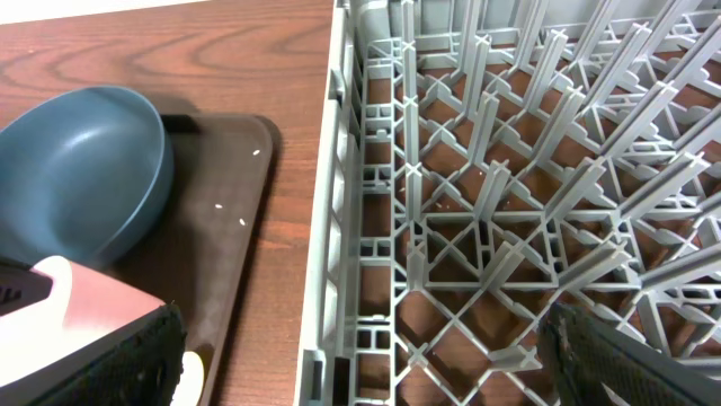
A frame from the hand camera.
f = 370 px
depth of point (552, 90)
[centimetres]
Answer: about 33.3 cm
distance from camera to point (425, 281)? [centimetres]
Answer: about 27.0 cm
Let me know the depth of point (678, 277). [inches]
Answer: about 8.4 in
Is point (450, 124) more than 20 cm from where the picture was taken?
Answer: yes
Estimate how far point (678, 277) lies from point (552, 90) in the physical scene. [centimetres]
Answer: about 18.9 cm
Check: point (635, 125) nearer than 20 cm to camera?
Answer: no
